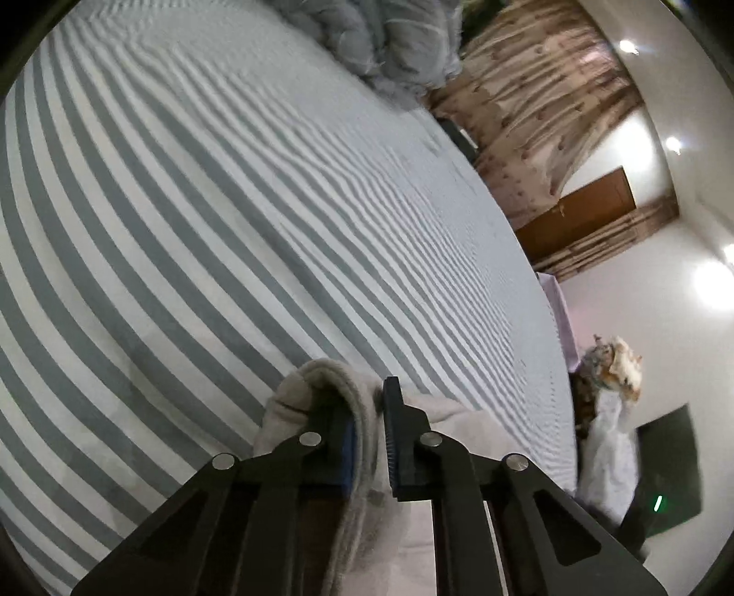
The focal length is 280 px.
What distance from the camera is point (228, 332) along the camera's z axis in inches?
4.34

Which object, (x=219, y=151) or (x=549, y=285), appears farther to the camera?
(x=549, y=285)

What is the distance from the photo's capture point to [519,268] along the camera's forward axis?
789 millimetres

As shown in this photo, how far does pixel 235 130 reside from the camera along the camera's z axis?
150 millimetres

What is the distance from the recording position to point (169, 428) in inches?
3.04

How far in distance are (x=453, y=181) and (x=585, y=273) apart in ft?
11.573

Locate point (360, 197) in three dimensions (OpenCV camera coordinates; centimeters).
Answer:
(-0.6, -9.8, 23.3)

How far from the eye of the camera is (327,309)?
15.7cm

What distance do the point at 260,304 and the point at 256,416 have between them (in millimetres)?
52

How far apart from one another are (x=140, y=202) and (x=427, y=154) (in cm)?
52.4

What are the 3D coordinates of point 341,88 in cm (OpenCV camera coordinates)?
(-4.0, -33.5, 32.9)

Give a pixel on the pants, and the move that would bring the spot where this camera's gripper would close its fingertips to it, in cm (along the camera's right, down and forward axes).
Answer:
(317, 390), offset (-2.0, -0.3, -2.3)

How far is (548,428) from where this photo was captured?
0.466 meters

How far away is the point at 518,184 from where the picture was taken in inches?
103.85

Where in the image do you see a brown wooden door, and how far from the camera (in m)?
(583, 216), 2.639 m

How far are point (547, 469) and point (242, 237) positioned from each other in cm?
58.7

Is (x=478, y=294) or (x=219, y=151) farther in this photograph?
(x=478, y=294)

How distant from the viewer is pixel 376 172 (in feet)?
0.908

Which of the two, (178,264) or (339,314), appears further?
(339,314)
